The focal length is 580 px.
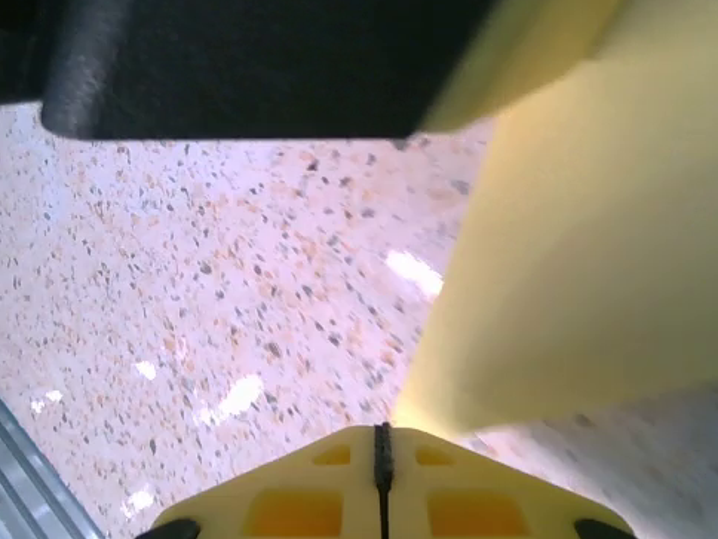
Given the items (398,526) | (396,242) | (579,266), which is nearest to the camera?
(398,526)

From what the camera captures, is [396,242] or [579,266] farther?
[396,242]

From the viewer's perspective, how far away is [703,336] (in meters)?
0.083

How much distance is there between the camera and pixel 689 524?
0.090m

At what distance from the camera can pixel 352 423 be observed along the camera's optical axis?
0.434 feet

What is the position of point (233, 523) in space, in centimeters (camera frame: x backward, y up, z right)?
(-6.4, -2.7, -1.3)

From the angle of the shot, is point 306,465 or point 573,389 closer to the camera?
point 306,465

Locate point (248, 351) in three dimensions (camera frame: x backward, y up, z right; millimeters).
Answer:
(-151, -21, -28)

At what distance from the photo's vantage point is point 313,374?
5.40 inches

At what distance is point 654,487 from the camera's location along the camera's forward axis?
92 millimetres

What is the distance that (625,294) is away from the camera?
89 mm

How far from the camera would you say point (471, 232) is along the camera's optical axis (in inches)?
4.07

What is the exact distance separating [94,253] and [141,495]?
8.5 cm

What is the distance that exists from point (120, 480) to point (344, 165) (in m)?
0.157

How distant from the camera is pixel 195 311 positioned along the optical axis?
0.163 metres

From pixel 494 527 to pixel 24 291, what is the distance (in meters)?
0.224

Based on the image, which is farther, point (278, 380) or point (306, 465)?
point (278, 380)

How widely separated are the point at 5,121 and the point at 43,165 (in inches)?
1.26

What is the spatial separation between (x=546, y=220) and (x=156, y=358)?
0.432ft

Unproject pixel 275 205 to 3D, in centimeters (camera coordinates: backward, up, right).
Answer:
(-13.4, 1.5, -1.9)

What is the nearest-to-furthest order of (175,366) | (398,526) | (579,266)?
(398,526)
(579,266)
(175,366)

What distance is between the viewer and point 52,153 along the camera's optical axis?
7.81 inches

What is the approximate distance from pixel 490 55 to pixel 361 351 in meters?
0.081
